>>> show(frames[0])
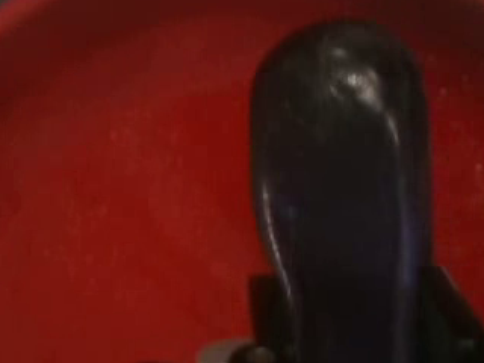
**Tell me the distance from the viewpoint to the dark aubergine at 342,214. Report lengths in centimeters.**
The depth is 17.9 cm.

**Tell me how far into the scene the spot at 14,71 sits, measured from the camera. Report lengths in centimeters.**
It's about 24.3 cm away.

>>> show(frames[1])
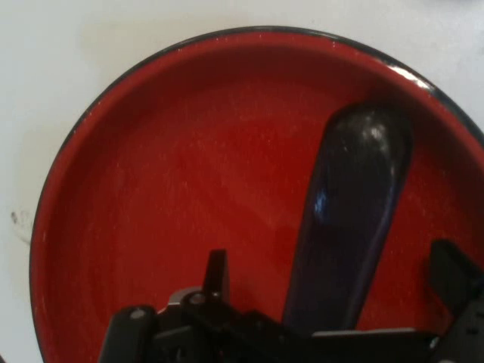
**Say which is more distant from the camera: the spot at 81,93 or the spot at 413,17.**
That would be the spot at 81,93.

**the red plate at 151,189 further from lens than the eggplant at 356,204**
Yes

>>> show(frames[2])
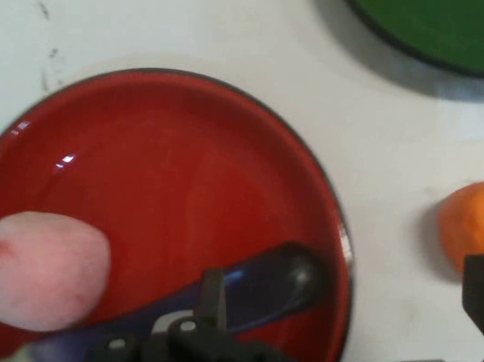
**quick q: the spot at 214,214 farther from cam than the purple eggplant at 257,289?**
Yes

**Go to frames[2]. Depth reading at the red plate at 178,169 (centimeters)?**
Roughly 34.6 cm.

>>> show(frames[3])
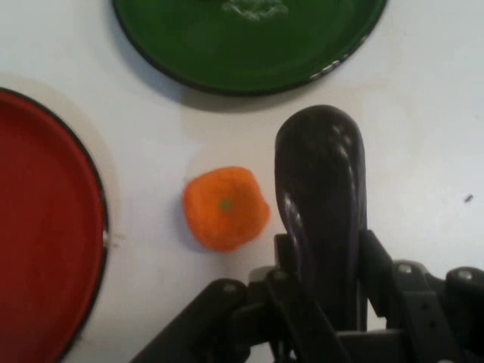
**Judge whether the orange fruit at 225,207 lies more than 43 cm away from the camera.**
No

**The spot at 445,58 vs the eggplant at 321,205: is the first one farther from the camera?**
Yes

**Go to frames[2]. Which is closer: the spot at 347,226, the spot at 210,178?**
It looks like the spot at 347,226 is nearer.

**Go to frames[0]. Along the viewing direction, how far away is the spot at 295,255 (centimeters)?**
It's about 18.1 cm away.

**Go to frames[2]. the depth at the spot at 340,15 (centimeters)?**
35.3 cm or so.

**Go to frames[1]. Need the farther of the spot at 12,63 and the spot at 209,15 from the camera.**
It would be the spot at 12,63.

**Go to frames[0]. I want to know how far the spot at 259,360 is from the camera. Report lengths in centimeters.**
Approximately 13.3 cm.

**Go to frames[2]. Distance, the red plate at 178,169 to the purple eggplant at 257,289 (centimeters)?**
~10.0 cm

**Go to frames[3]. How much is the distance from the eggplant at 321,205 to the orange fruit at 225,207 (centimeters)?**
13.2 cm

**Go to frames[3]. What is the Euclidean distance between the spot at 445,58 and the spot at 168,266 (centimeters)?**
About 27.2 cm, straight-line.

